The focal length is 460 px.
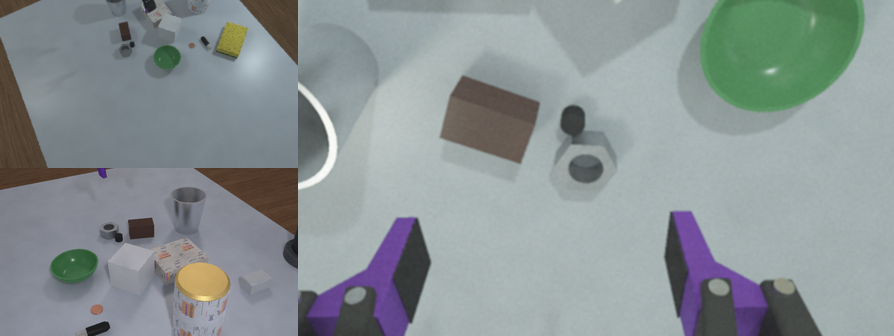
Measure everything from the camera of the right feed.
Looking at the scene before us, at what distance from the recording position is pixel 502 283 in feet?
1.36

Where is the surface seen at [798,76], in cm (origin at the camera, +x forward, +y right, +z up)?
(28.7, 12.5, 5.7)

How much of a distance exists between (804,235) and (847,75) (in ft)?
0.46

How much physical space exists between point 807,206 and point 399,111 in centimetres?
31.3

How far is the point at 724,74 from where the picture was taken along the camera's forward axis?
0.938 ft

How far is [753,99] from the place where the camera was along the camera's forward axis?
28.7cm

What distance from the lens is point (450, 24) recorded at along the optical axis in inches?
11.05

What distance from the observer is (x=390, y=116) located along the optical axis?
12.49 inches

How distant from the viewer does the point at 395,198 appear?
1.177ft

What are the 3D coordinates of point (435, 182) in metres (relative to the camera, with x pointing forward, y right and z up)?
(0.350, -0.124, -0.011)

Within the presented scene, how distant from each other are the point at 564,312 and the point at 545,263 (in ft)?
0.22

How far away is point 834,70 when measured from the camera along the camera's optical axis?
0.891ft

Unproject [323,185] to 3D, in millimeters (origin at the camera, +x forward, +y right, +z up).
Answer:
(351, -213, -14)

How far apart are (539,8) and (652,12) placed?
2.71 inches

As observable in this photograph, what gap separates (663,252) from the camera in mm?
392

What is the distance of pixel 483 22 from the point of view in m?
0.28
